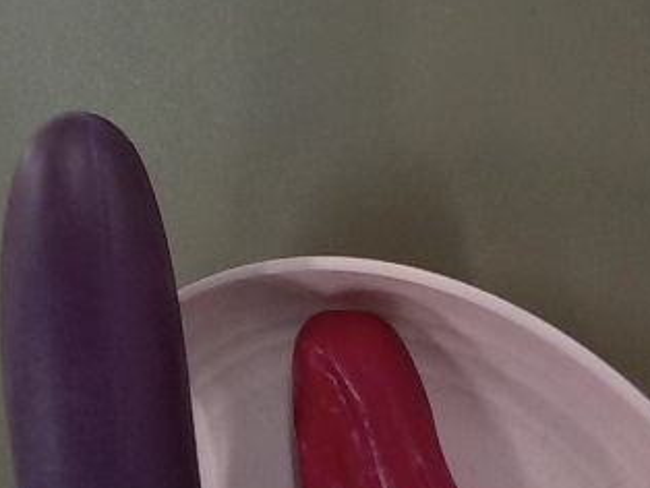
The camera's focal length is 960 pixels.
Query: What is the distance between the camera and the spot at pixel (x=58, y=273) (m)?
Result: Looks like 0.202 m.
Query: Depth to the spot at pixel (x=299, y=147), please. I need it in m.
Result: Looks like 0.260 m.
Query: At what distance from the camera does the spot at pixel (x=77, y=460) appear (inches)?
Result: 8.1 in, roughly.
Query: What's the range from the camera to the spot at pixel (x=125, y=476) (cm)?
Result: Somewhere near 20.9 cm.
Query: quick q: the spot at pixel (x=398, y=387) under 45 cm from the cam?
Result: Yep.
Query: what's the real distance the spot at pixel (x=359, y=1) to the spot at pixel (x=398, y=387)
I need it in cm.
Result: Straight line: 10.1 cm.
